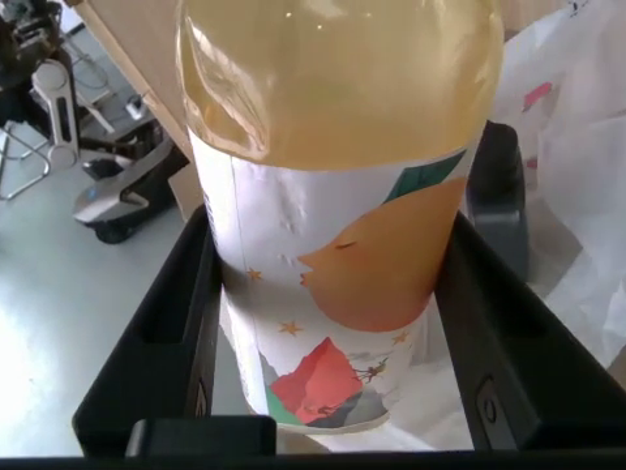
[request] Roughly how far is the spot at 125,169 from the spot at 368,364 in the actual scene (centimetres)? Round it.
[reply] roughly 182 cm
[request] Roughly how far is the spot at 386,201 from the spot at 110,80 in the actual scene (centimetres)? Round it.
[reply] roughly 315 cm
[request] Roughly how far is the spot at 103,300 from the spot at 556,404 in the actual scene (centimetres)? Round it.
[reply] roughly 183 cm
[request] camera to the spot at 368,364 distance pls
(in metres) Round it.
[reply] roughly 0.13 m
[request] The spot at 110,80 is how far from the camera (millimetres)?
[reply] roughly 2734 mm
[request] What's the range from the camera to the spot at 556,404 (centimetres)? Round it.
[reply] roughly 7 cm
